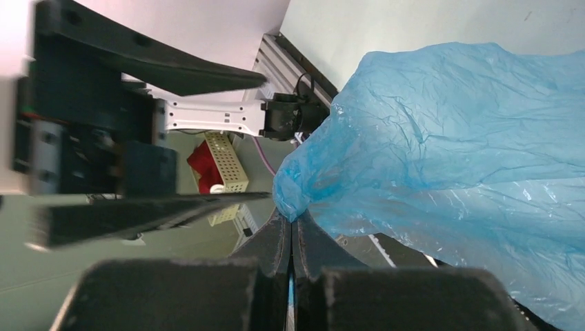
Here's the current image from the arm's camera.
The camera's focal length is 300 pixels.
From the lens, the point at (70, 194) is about 17.4 centimetres away.
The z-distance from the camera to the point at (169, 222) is 18.4 centimetres.
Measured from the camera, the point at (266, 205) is 85.1 centimetres away.
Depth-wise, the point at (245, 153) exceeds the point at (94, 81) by 75.0 centimetres.
